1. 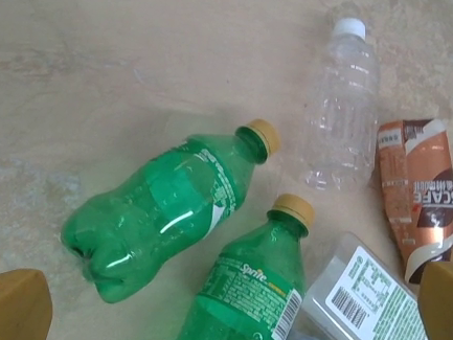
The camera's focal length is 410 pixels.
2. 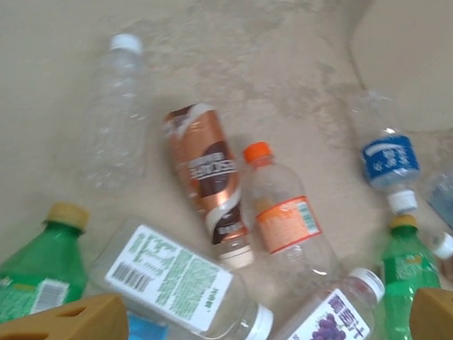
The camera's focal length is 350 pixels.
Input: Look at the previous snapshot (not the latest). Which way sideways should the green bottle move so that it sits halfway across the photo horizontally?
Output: right
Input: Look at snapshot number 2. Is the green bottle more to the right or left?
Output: right
